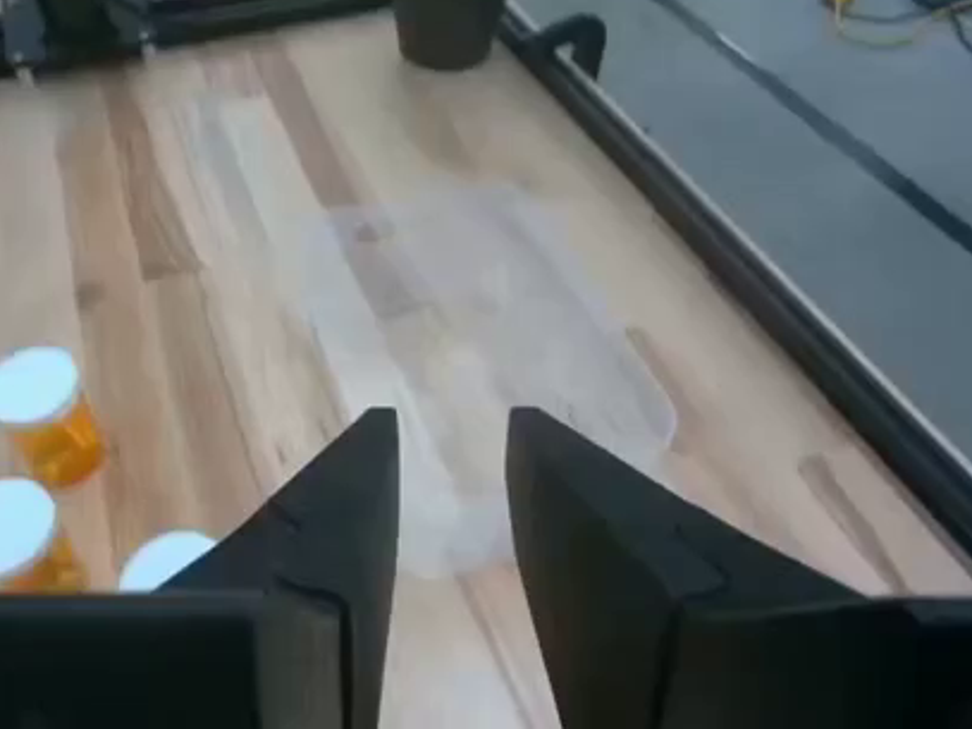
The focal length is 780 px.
The approach depth from the fingertips to the white cap seen at column 3, row 522 is about 0.18 m.
The side-to-side move that centers the gripper on the white cap seen at column 3, row 522 is 0.17 m to the left.
In the wrist view, the vertical jog that puts the tool tip in line with the white cap seen at column 3, row 522 is 0.14 m down.
